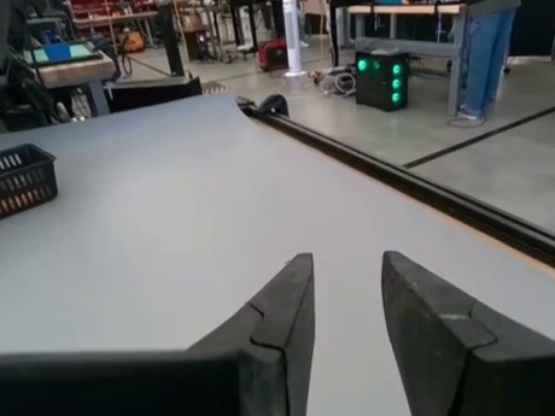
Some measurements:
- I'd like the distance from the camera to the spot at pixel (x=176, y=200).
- Measured from the camera, the spot at pixel (x=176, y=200) is 48.5 cm away.
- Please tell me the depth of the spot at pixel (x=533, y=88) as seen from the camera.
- From where the picture was taken, the spot at pixel (x=533, y=88) is about 353.2 cm away.
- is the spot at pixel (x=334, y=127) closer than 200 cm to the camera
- no
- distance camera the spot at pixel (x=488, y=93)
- Measured from the camera, the spot at pixel (x=488, y=93) is 285.2 cm away.
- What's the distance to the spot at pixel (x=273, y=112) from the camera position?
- From the viewpoint of this photo, the spot at pixel (x=273, y=112) is 72.8 cm away.
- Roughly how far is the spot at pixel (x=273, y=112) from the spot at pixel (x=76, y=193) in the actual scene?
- Measured in 3D, the distance from the spot at pixel (x=273, y=112) to the spot at pixel (x=76, y=193) is 35.8 cm.
